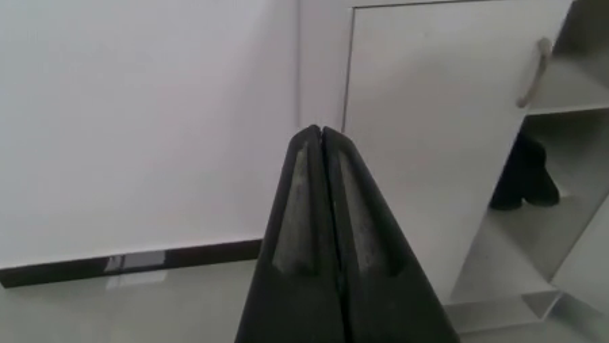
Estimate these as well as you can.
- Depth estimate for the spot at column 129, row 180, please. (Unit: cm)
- Estimated at 90.3 cm.
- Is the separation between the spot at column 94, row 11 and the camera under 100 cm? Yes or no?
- Yes.
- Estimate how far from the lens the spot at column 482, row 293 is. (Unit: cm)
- 94.8 cm, roughly.
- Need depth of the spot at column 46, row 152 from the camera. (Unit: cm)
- That's 81.9 cm.
